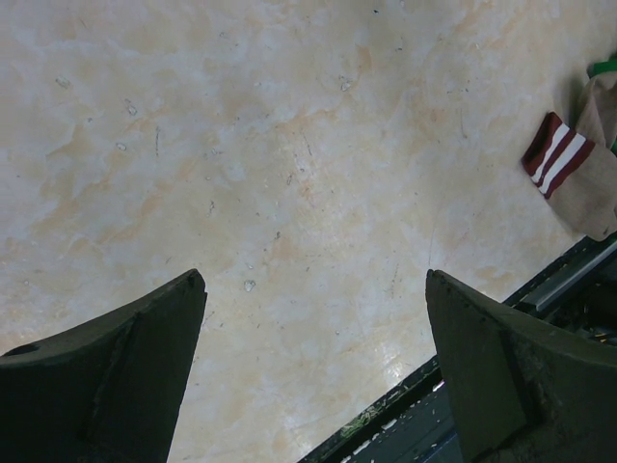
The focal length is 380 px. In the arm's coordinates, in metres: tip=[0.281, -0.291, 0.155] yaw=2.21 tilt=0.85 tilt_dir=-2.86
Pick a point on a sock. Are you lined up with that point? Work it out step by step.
Sock: pixel (569, 174)
Spot straight below the gripper: (249, 241)
Error right in the image ≈ 0.331 m
Error up in the image ≈ 0.055 m
Image right, in the arm's axes = (cos(yaw), sin(yaw)) = (cos(2.21), sin(2.21)) = (-0.597, 0.803)
Image up, in the arm's axes = (-sin(yaw), cos(yaw)) = (-0.803, -0.597)
Move = error right · image right + error up · image up = 0.331 · (-0.597, 0.803) + 0.055 · (-0.803, -0.597) = (-0.242, 0.233) m
Goal = tip + move = (0.281, -0.291) + (-0.242, 0.233) = (0.039, -0.058) m
Distance to move = √((-0.242)² + 0.233²) = 0.336 m
Lined up (within 0.02 m)? 0.336 ≥ 0.02, so no
